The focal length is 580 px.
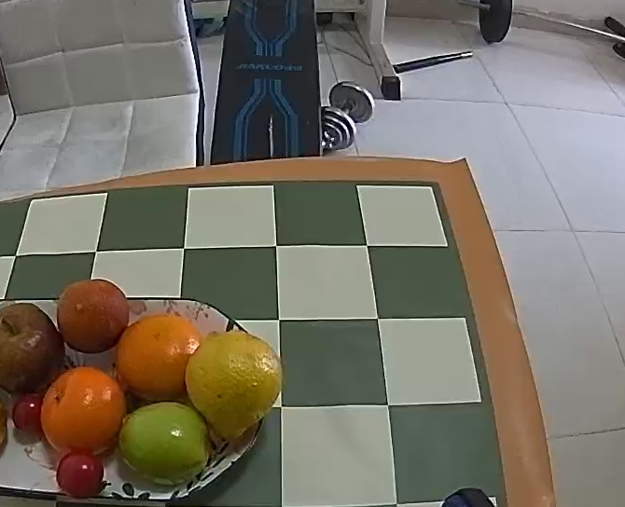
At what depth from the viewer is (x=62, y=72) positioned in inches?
41.17

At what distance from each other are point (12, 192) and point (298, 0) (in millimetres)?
1282

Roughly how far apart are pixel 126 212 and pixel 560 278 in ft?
4.105

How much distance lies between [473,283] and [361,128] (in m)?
1.344

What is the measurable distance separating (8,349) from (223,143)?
1.194m

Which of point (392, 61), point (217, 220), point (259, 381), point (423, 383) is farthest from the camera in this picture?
point (392, 61)

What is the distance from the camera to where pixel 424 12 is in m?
2.286

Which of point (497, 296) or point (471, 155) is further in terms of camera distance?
point (471, 155)

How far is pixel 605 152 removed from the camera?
181.4cm

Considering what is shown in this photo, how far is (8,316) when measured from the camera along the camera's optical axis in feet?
1.200

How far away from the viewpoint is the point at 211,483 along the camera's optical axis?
14.36 inches

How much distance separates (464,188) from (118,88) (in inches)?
31.51

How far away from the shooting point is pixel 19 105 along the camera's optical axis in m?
1.073

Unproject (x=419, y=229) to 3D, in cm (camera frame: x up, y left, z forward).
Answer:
(2.3, -9.8, 52.1)

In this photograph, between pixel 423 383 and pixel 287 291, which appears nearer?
pixel 423 383

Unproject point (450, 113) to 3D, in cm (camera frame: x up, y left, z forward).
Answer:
(47.2, -46.8, 185.4)

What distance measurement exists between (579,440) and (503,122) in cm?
108.8

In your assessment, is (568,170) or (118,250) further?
(568,170)

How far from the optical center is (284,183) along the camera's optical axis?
547mm

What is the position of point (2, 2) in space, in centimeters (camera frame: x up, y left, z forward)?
(50.8, 56.3, 91.5)

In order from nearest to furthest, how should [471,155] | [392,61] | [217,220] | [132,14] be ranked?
[217,220] → [132,14] → [471,155] → [392,61]

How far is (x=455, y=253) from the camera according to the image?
50.7 centimetres

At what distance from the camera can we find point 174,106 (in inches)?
43.20
